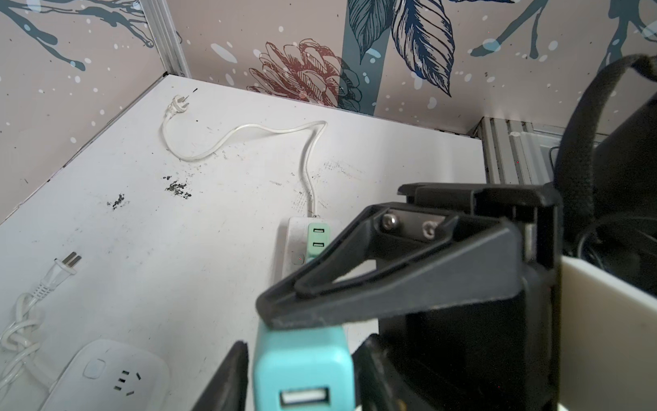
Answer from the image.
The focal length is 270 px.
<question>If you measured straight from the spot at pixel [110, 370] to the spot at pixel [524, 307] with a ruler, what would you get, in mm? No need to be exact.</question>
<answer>approx. 361 millimetres</answer>
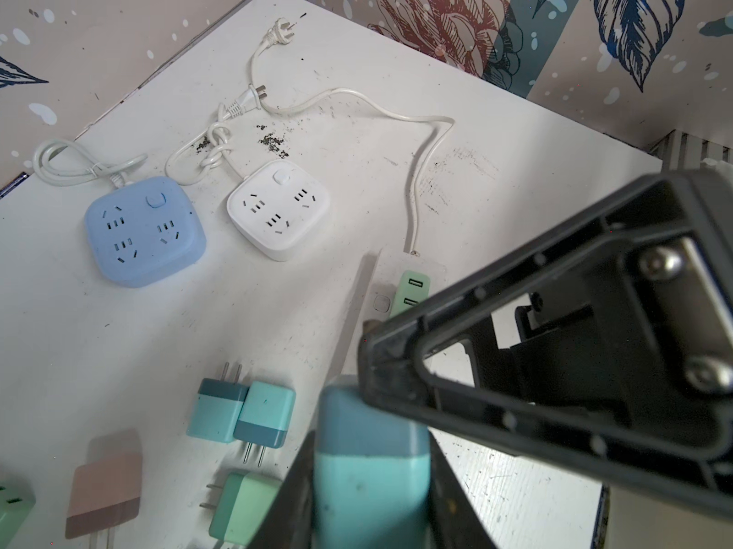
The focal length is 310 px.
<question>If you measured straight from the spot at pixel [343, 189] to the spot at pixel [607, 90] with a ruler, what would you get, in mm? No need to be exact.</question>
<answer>approx. 440 millimetres</answer>
